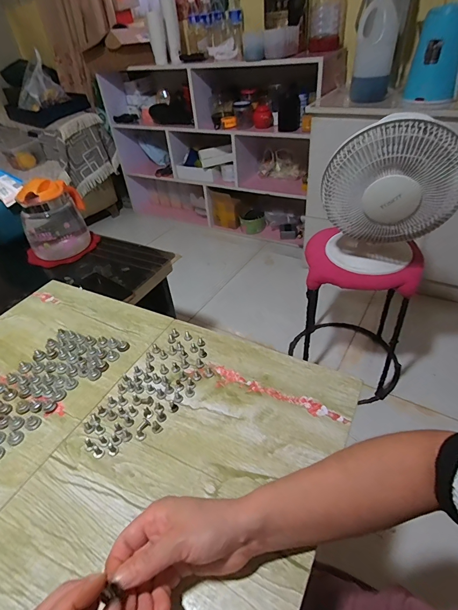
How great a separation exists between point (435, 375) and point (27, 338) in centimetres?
113.4

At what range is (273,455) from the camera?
0.379 meters

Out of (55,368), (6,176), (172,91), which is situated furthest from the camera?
(172,91)

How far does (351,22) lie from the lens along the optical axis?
125.9 cm

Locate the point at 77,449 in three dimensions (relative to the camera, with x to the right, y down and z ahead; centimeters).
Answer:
(-17.9, 17.0, 40.3)

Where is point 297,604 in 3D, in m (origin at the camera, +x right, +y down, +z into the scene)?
(0.057, 0.249, 0.285)

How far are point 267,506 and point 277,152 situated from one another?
1566 millimetres

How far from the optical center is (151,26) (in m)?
1.379

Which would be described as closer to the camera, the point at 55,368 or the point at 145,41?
the point at 55,368

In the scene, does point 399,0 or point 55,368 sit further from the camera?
point 399,0

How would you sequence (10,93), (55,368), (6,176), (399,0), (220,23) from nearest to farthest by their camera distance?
(55,368) < (6,176) < (399,0) < (220,23) < (10,93)

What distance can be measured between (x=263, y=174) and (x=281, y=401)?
4.848 feet

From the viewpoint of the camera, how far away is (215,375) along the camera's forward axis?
469mm

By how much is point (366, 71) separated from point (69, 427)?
4.281ft

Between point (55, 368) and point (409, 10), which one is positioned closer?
point (55, 368)

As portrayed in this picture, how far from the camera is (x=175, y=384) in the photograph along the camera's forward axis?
1.505ft

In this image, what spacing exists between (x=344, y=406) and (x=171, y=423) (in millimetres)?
216

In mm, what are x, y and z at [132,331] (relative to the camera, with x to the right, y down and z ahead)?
(-154, 42, 548)

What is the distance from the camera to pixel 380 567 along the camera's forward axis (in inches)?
28.31

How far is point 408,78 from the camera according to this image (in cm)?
116.0

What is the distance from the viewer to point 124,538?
288mm

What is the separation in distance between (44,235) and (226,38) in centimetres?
120.0

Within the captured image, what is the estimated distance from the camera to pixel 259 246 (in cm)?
169.3
